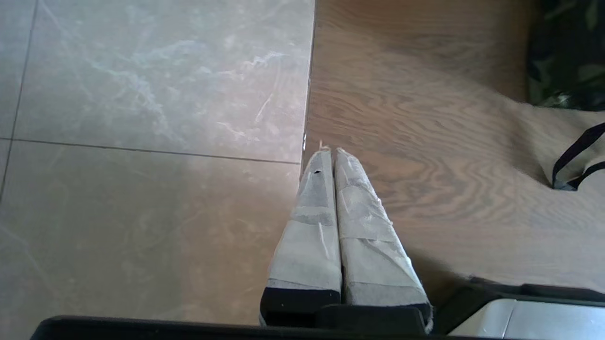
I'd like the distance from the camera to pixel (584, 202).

61.0 cm

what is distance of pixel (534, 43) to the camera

61.6 cm

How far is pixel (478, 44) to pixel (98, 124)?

79.7 cm

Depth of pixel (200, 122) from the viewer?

62.2 cm

